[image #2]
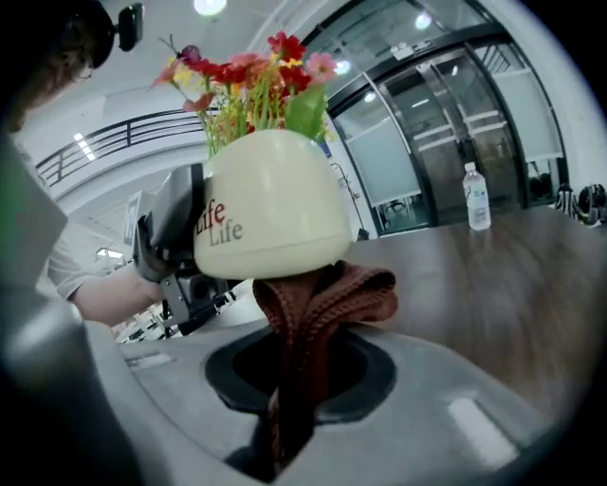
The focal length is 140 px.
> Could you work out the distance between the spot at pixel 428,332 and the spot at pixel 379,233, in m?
around 2.76m
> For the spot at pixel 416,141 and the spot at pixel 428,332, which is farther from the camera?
the spot at pixel 416,141
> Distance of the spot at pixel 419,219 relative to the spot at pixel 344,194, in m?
around 1.36m
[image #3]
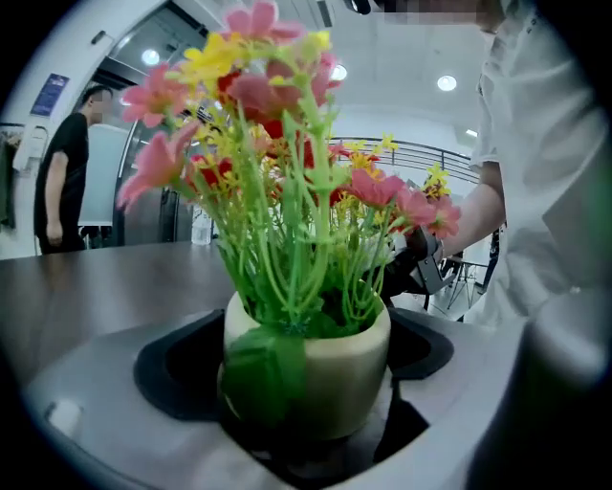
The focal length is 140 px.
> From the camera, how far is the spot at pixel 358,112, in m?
around 3.60m
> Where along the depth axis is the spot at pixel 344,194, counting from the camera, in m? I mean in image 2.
around 2.30m
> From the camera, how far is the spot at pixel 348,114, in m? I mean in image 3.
around 3.70m
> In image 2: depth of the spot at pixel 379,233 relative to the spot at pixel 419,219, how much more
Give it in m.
around 0.57m
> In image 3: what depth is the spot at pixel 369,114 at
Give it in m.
around 3.50m
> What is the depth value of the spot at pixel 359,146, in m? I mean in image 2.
around 2.10m
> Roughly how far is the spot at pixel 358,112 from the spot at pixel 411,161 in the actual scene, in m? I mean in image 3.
around 2.32m
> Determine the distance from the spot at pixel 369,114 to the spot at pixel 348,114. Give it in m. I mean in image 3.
around 0.68m
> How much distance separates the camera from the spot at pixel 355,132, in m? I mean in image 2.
around 2.03m
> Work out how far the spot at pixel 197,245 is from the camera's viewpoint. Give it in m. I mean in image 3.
around 0.46m
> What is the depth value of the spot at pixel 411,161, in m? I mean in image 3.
around 3.36m
